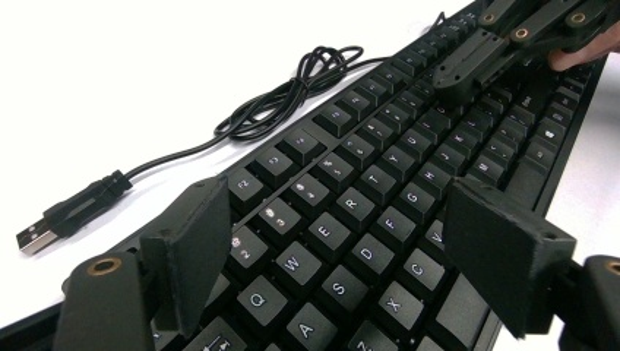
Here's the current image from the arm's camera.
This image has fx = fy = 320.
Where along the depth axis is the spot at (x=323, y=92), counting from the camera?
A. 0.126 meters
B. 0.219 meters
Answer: B
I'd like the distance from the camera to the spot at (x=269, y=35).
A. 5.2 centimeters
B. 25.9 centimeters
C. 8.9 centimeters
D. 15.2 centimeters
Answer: B
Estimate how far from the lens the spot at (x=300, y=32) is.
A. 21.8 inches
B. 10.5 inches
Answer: B
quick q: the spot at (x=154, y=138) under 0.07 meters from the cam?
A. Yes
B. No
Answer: B
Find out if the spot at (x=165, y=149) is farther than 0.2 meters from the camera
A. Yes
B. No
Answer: B
